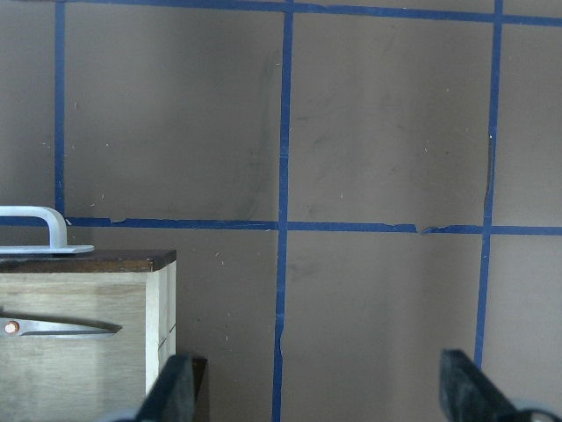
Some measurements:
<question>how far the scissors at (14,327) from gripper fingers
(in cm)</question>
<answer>28.0 centimetres.</answer>
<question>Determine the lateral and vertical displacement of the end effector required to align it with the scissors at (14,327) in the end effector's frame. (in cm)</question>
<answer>Left: 22.7 centimetres / down: 5.1 centimetres.</answer>
